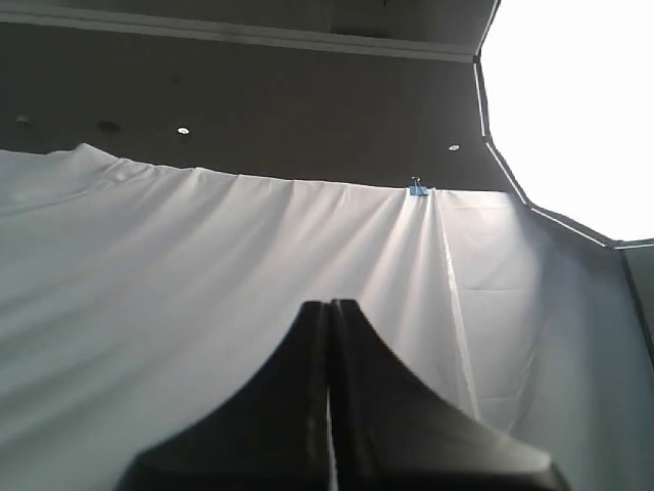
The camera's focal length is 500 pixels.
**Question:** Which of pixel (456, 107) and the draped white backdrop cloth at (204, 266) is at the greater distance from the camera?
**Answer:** pixel (456, 107)

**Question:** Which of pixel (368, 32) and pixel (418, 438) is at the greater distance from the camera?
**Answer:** pixel (368, 32)

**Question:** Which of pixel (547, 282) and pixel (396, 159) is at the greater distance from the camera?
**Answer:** pixel (396, 159)

